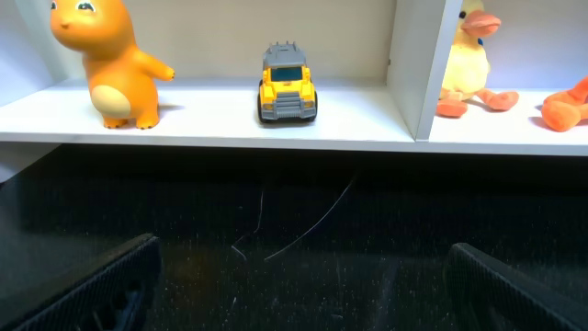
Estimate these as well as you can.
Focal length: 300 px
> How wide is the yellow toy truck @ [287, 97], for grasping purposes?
5.3 cm.
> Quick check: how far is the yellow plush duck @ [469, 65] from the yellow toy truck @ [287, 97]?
20.6 cm.
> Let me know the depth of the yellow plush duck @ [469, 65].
32.4 cm.
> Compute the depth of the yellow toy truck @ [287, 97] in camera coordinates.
29.6 cm.
